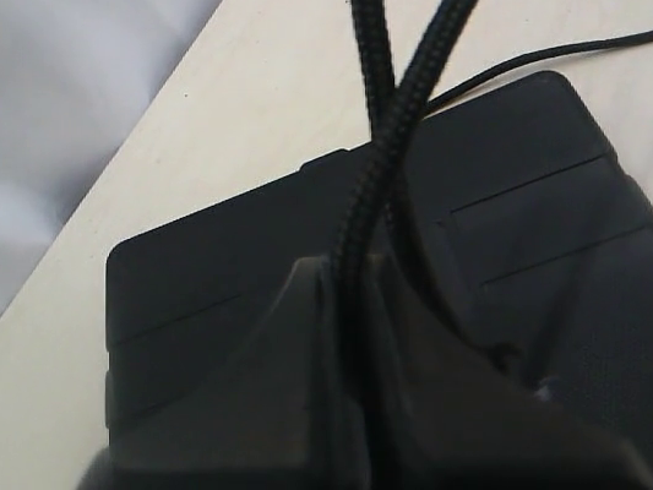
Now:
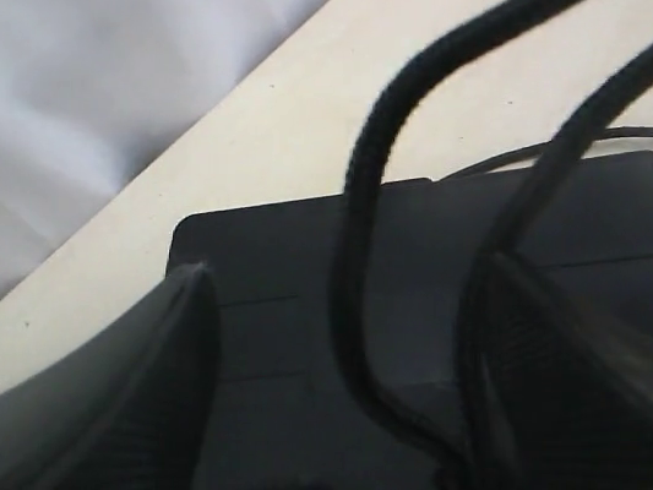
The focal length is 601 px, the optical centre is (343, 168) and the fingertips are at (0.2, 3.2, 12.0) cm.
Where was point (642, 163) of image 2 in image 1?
[538, 85]
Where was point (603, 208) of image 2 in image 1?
[508, 137]
